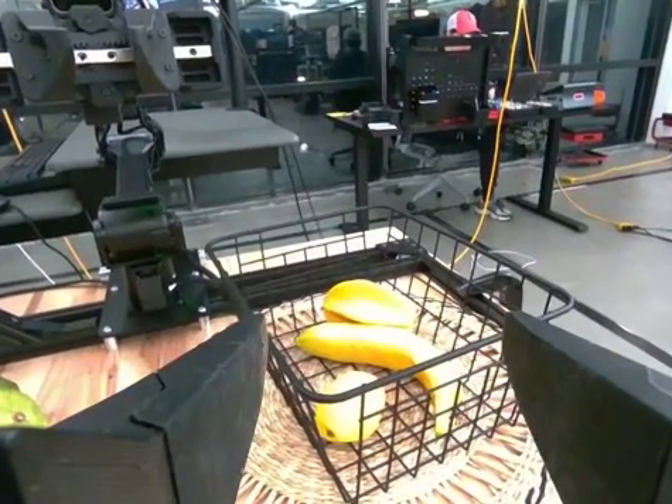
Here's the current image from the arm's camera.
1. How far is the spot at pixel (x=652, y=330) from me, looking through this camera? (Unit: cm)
190.6 centimetres
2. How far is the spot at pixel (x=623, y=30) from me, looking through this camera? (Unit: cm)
409.4 centimetres
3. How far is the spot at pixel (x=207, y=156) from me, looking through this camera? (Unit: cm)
89.8 centimetres
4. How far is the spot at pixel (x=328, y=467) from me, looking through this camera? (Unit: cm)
35.3 centimetres
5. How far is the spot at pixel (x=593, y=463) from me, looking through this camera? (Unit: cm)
7.3 centimetres
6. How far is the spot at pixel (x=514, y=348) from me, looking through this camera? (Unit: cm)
9.8 centimetres
